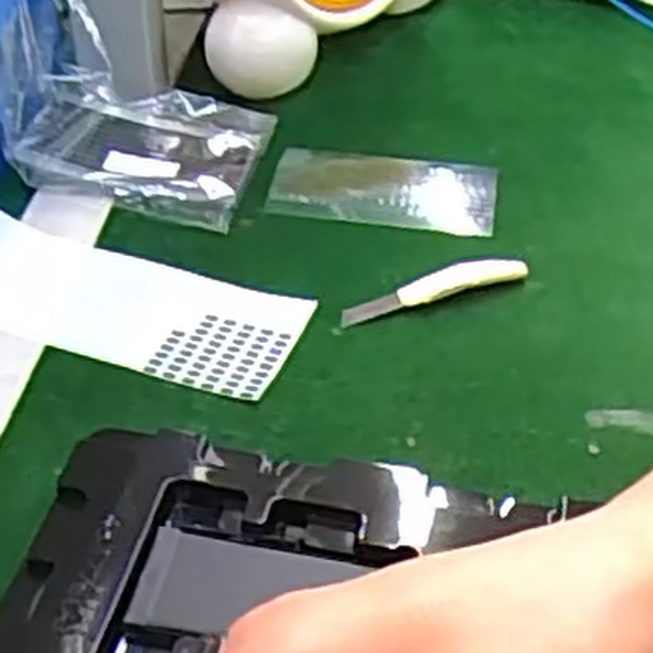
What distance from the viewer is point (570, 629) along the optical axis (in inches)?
7.67

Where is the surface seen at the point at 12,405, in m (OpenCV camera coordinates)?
(-0.122, 0.031, 0.415)

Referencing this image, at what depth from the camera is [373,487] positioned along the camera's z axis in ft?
1.115

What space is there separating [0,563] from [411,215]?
0.844 ft

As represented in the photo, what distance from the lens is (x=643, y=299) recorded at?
478mm

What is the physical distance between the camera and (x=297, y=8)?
575 mm

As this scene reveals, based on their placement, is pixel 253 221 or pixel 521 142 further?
pixel 521 142

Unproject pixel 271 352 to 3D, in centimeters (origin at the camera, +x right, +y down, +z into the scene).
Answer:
(-2.2, 1.1, 44.1)

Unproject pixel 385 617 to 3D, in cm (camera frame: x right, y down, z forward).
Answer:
(1.1, 5.5, 19.9)

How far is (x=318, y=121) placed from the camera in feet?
1.921

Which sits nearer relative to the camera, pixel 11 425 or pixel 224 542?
pixel 224 542

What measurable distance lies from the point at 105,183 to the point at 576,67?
0.291 m

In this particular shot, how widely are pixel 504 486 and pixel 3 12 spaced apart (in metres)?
0.309

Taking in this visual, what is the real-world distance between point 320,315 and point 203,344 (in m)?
0.051

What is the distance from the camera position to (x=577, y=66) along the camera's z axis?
63.9cm

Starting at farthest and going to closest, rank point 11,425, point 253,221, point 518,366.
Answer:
point 253,221 → point 518,366 → point 11,425

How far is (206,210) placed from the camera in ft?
1.666

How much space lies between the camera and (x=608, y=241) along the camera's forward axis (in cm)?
51.1

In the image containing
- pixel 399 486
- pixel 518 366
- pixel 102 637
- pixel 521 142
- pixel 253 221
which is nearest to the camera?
pixel 102 637

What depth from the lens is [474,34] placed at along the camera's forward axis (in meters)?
0.661

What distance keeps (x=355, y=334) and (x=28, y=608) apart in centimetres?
19.3

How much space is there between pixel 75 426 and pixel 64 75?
0.199 meters

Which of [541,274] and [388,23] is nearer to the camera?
[541,274]
